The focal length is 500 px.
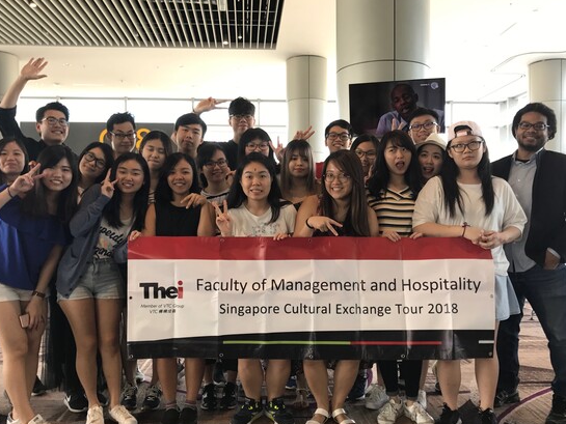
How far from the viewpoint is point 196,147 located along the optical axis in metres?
3.99

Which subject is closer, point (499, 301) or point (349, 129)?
point (499, 301)

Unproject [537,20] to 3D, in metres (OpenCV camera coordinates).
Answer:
(5.63, -4.25, 11.23)

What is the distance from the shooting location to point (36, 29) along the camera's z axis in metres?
11.5

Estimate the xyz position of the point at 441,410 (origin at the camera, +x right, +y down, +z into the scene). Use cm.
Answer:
(106, 132, 330)

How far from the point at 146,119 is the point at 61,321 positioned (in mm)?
17046

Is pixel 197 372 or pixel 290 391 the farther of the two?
pixel 290 391

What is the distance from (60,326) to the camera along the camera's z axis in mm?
3348

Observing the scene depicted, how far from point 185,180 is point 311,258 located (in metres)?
0.93

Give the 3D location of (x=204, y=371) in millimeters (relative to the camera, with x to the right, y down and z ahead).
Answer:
(-522, 1057, 3259)

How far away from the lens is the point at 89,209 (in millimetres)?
2944

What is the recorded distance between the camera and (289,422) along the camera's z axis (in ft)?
9.79

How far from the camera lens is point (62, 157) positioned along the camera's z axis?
294 cm

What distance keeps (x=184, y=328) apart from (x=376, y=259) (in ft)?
4.03

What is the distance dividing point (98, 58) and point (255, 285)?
12729 mm

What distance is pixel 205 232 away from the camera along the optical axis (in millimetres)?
3124

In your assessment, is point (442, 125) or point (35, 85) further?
point (35, 85)

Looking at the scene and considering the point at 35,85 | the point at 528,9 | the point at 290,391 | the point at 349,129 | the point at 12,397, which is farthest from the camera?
the point at 35,85

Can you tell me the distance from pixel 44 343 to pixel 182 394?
3.43 feet

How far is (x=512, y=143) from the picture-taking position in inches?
766

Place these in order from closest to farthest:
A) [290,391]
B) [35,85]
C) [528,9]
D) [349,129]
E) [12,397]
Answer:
[12,397] < [290,391] < [349,129] < [528,9] < [35,85]

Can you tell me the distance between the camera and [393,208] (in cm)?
314

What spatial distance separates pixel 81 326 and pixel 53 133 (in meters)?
1.53
